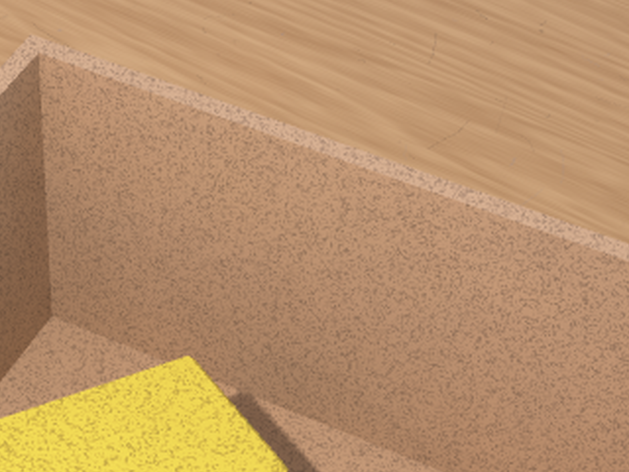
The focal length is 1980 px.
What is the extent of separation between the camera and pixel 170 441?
21.76 inches

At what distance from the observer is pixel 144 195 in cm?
62.3

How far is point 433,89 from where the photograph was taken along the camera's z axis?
78.9 centimetres

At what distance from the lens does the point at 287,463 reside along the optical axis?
2.112 feet

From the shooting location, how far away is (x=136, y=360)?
67.2 centimetres

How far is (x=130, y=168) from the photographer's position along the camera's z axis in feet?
2.03
